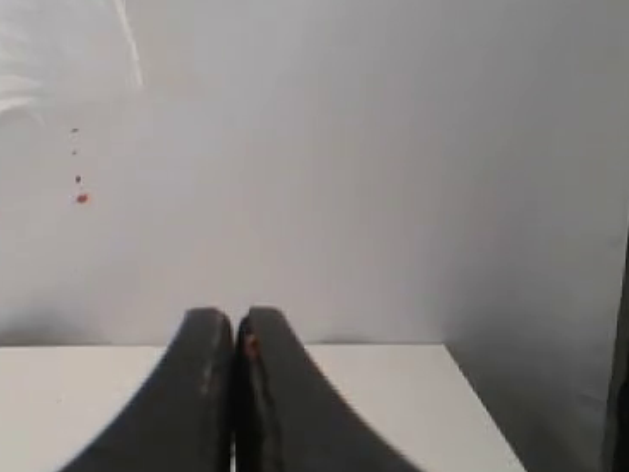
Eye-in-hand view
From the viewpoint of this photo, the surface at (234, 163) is 73 centimetres away.
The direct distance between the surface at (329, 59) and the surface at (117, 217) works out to 23 centimetres.
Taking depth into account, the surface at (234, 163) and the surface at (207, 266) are 10 centimetres apart.
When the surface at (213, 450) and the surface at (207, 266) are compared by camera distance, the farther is the surface at (207, 266).
